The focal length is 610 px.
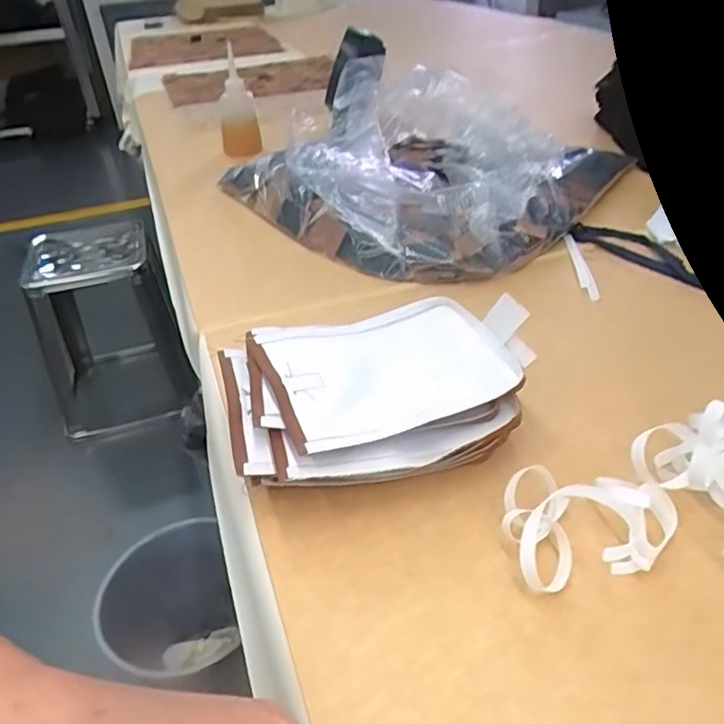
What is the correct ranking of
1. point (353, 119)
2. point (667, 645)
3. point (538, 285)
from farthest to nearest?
point (353, 119)
point (538, 285)
point (667, 645)

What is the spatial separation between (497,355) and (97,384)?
1569mm

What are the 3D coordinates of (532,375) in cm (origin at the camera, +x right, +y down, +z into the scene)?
(14.3, 1.1, 51.4)

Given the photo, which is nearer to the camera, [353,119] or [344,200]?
[344,200]

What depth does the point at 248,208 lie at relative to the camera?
0.807 m

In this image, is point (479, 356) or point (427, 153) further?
point (427, 153)

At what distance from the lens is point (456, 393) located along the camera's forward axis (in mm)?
428

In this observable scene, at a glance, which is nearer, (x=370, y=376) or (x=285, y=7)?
(x=370, y=376)

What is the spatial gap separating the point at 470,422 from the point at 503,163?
0.439m

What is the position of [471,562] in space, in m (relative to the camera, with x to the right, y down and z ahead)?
(0.068, 0.124, 0.377)

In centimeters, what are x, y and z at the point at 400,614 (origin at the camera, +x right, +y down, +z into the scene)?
(2.2, 14.5, 35.2)

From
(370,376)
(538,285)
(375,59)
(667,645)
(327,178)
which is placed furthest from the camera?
(375,59)

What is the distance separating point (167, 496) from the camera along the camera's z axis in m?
1.422

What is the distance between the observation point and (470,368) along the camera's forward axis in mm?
452

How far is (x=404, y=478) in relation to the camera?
427 millimetres

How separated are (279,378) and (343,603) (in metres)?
0.155

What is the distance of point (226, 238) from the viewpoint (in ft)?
2.456

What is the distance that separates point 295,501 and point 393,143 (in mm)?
665

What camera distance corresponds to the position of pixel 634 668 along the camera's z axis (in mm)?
323

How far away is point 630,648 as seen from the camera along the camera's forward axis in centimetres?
33.2

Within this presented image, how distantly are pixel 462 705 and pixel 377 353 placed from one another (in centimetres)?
24.6

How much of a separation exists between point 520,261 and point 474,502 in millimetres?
333

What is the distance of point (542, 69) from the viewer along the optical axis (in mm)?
1496
